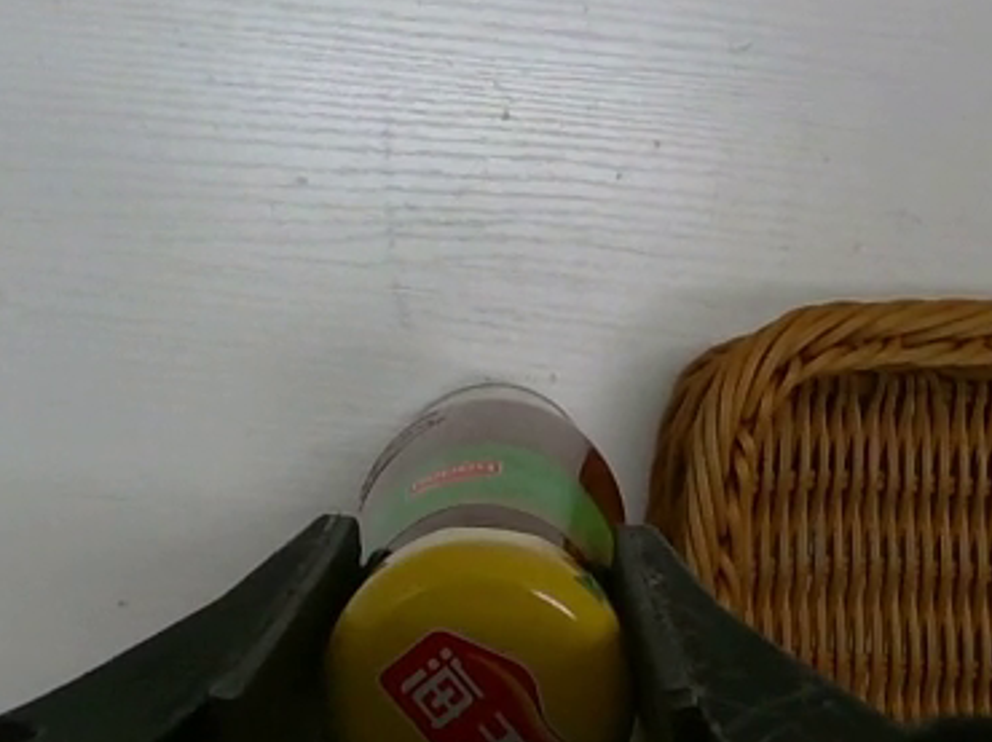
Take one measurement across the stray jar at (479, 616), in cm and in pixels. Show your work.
Physical size ~ 2.9 cm
Opposite edges: (341, 616), (615, 616)
Size in the image = 615 - 341 = 274 px
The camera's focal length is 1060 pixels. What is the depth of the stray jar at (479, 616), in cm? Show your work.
Distance = focal length * physical size / size in the image = 1060 * 2.9 / 274 = 11.2 cm
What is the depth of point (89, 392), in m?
0.280
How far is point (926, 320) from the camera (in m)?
0.246
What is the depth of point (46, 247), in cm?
27.5
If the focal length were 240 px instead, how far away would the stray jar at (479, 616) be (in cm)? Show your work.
Distance = focal length * physical size / size in the image = 240 * 2.9 / 274 = 2.5 cm
